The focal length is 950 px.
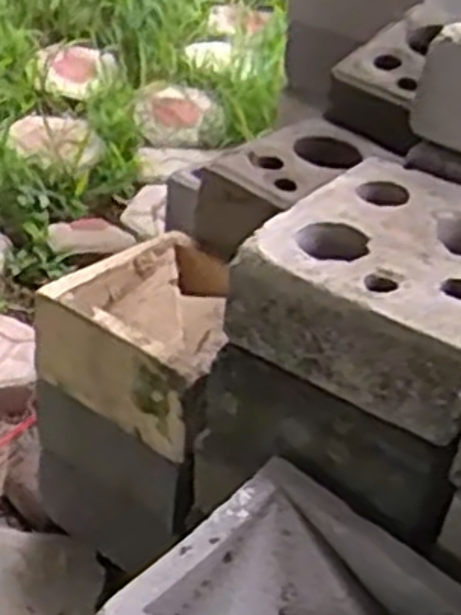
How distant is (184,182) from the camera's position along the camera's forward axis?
1.35m

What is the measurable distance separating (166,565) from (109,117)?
120.6cm

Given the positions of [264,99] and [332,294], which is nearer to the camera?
[332,294]

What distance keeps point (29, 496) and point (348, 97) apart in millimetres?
578

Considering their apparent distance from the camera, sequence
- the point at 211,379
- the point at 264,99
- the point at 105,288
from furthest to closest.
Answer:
the point at 264,99, the point at 105,288, the point at 211,379

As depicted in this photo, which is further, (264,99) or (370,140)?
(264,99)

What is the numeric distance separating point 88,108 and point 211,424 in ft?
3.57

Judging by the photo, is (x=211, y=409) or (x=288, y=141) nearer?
(x=211, y=409)

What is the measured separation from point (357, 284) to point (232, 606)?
24.8 cm

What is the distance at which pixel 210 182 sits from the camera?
0.99 meters

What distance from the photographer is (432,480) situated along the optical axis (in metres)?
0.69

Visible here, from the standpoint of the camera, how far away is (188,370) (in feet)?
2.67

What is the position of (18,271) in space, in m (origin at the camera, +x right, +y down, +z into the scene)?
(-0.328, -0.055, 1.466)

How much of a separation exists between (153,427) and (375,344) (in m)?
0.27

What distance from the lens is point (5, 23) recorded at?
188.2 centimetres

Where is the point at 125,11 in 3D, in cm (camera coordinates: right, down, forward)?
(-20.7, -57.0, 189.5)

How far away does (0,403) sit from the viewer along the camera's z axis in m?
1.25

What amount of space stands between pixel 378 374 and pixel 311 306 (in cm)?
6.7

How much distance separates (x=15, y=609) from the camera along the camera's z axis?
956 mm

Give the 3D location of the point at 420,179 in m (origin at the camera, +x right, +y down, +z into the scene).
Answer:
(0.155, -0.104, 0.817)

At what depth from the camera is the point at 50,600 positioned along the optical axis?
0.96 meters

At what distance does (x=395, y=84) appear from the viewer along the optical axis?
3.486 feet

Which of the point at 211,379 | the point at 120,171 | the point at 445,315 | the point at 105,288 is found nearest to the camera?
the point at 445,315
